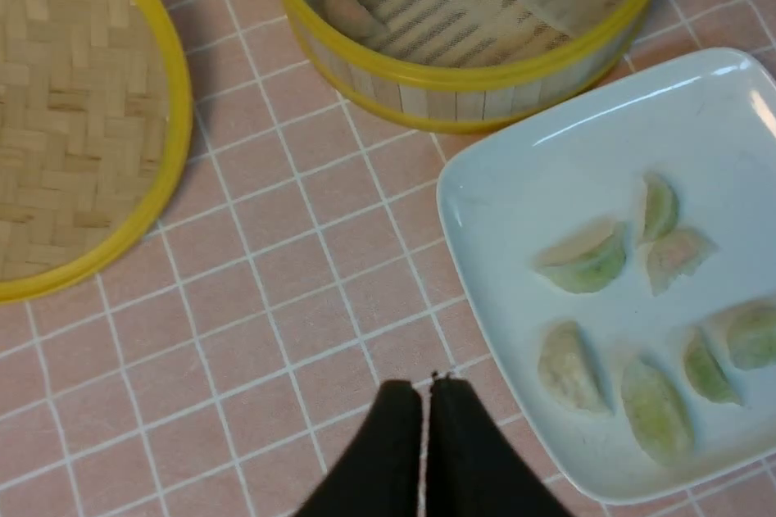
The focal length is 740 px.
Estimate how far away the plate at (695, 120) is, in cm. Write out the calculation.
Real size ≈ 24.0 cm
Edges: (588, 93), (768, 454)
Apparent size = sqrt((768 - 588)^2 + (454 - 93)^2) = 403 px
Distance from the camera = focal length * real size / apparent size = 740 * 24.0 / 403 = 44.1 cm
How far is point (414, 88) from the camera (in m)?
0.45
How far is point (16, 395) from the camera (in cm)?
46.2
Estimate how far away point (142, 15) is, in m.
0.49
